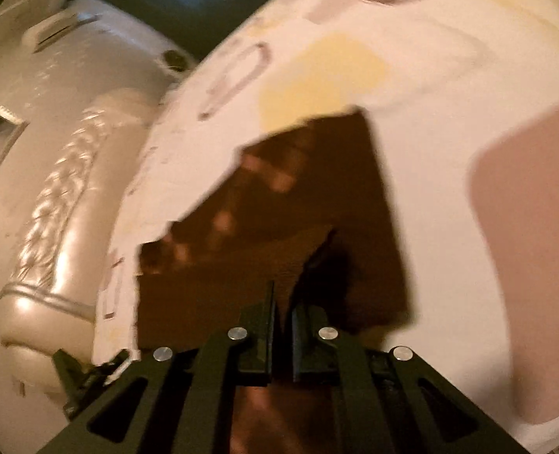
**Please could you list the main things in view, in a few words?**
Brown cloth, patterned sheet, tufted headboard, black gripper

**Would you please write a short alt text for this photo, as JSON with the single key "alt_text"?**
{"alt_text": "A gripper over a dark brown cloth on a bed with a patterned, light-coloured sheet and a shiny tufted headboard"}

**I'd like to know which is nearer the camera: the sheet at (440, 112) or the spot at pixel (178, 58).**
sheet at (440, 112)

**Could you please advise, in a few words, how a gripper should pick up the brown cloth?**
Pinch a raised fold, lift gently

